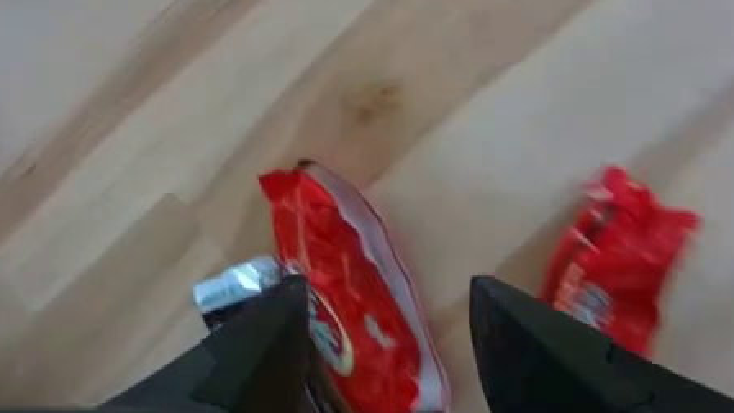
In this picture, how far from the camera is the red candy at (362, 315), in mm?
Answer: 150 millimeters
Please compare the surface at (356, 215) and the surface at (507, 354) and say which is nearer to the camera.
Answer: The surface at (507, 354)
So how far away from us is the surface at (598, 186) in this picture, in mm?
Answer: 157 millimeters
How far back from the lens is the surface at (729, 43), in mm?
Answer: 156 millimeters
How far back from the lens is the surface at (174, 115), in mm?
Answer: 170 millimeters
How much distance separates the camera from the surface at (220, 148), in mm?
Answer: 170 millimeters
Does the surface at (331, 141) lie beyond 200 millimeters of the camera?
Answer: No
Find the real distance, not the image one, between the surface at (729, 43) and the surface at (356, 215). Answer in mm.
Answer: 118 millimeters
